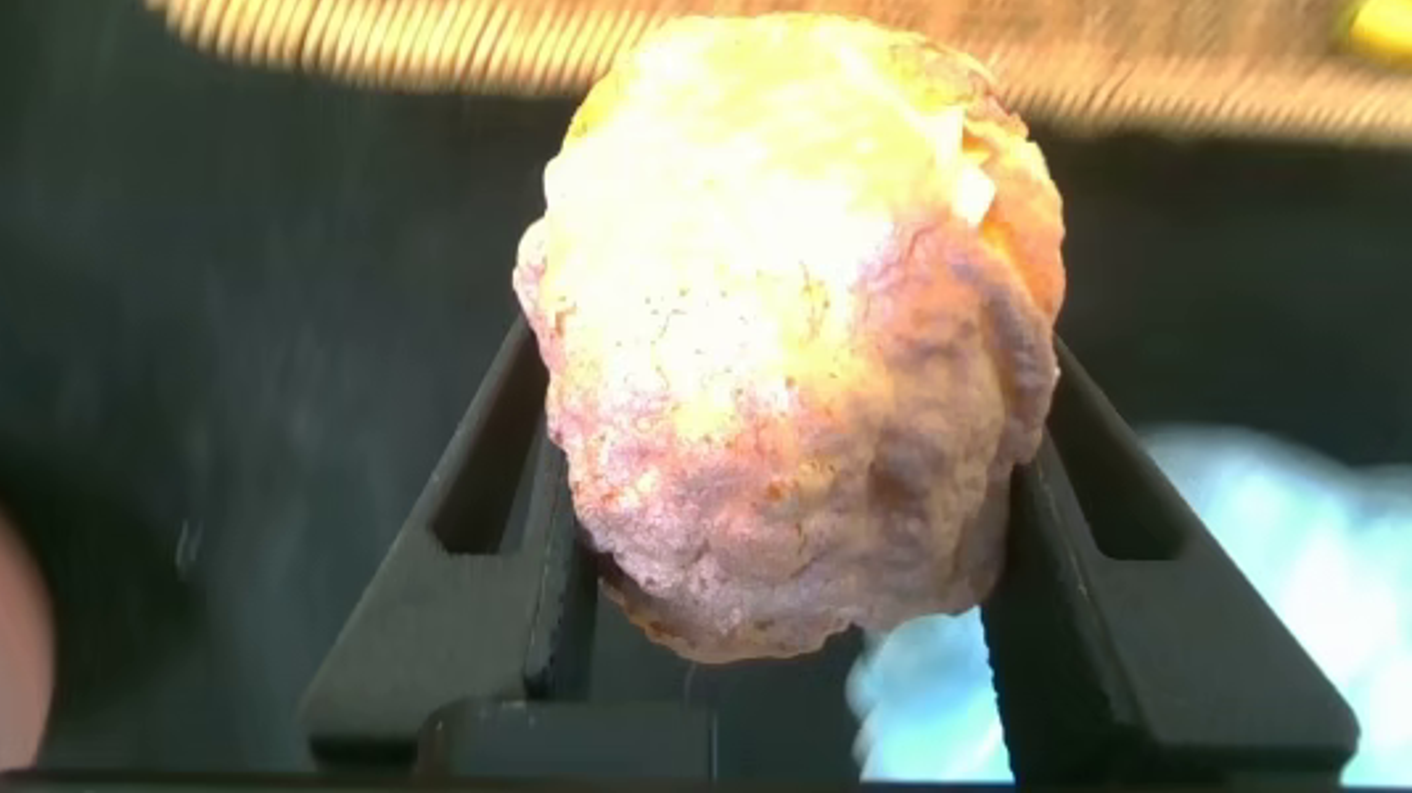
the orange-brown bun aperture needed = 4.9 cm
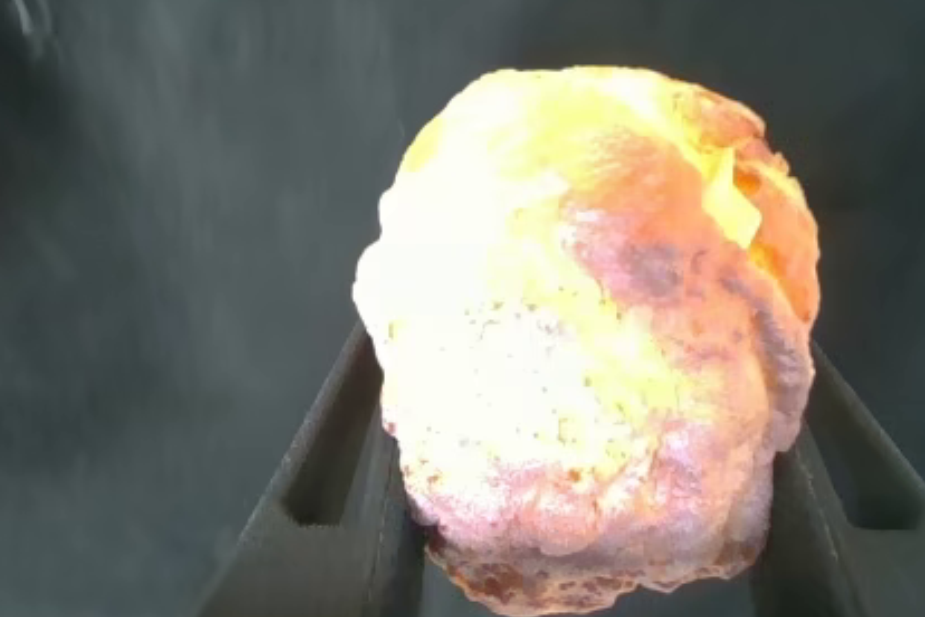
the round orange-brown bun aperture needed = 5.0 cm
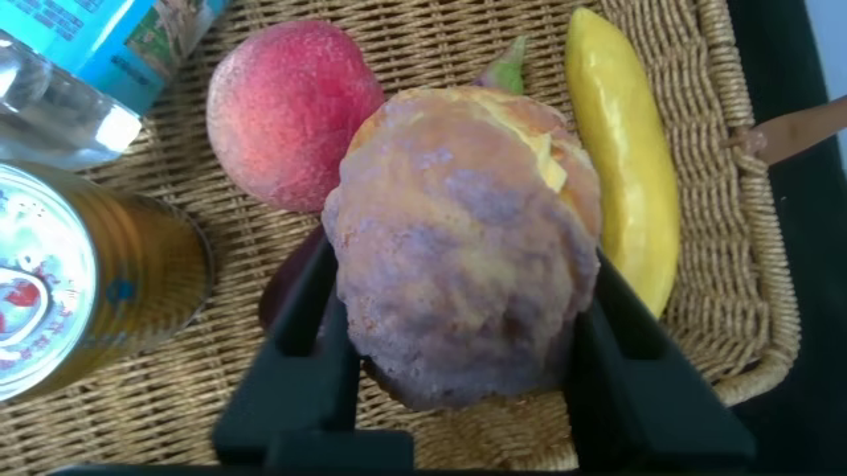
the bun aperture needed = 6.5 cm
